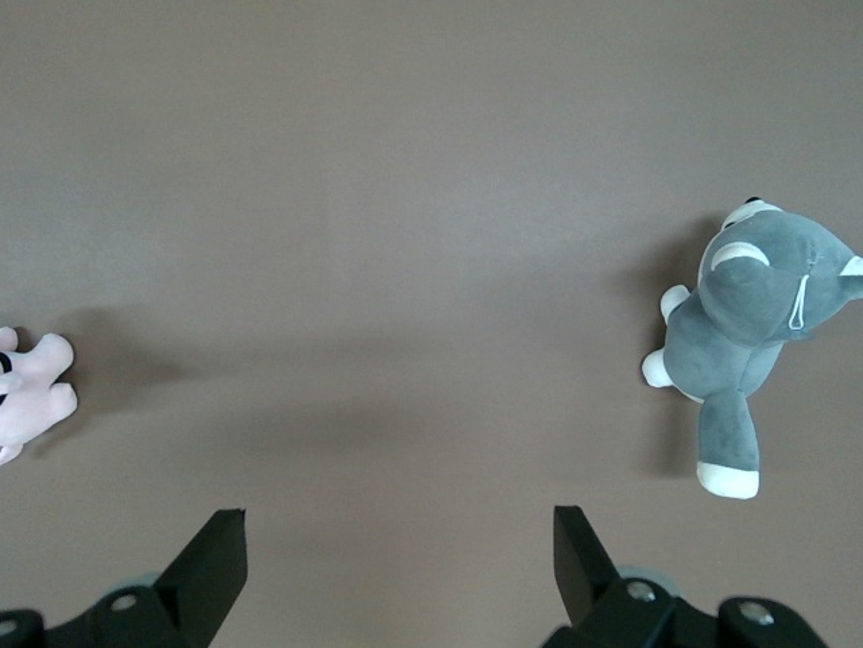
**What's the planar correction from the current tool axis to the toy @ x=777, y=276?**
Move 0.289 m to the right and 0.070 m up.

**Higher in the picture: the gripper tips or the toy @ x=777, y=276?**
In the picture, the toy @ x=777, y=276 appears higher than the gripper tips.

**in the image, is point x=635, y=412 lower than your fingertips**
No.

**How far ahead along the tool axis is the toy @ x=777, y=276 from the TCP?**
Something like 0.259 m.

